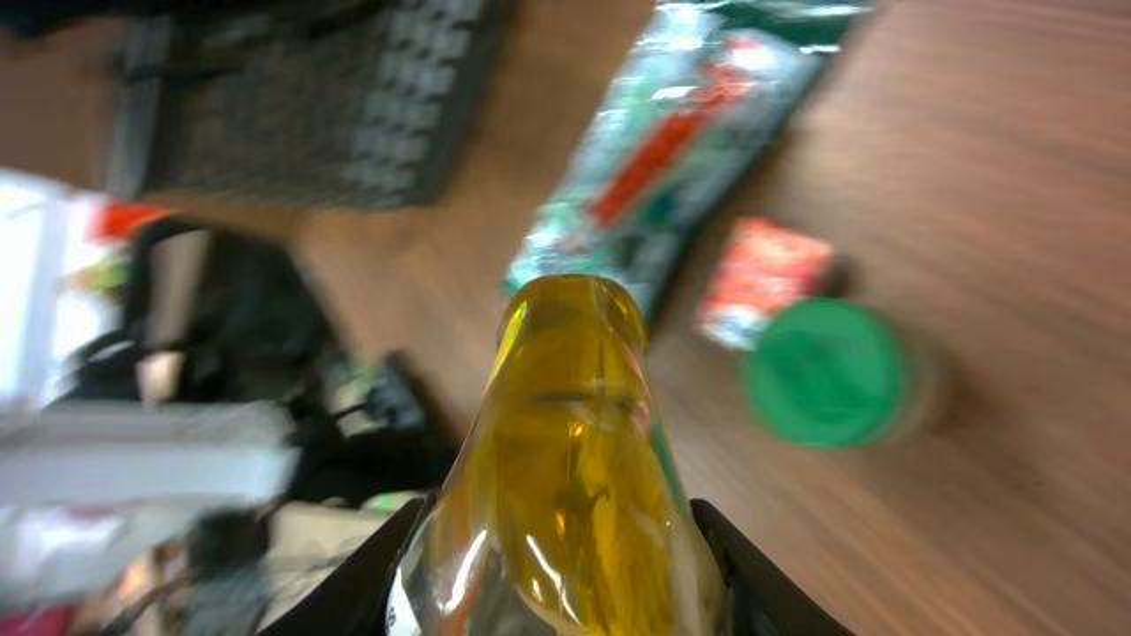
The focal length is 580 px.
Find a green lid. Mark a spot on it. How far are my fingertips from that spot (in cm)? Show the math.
Where the fingertips would meet: at (558, 527), depth ≈ 9.5 cm
Green lid: at (826, 371), depth ≈ 24.2 cm
Forward = object depth − fingertip depth = 24.2 − 9.5 = 14.7 cm
Right of the fingertips ≈ 11.3 cm
Down from the fingertips ≈ -1.2 cm
Distance = √(forward² + right² + down²) = √(14.7² + 11.3² + (-1.2)²) = 18.6 cm
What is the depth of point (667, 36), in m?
0.410
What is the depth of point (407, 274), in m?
0.674
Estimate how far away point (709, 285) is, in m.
0.382
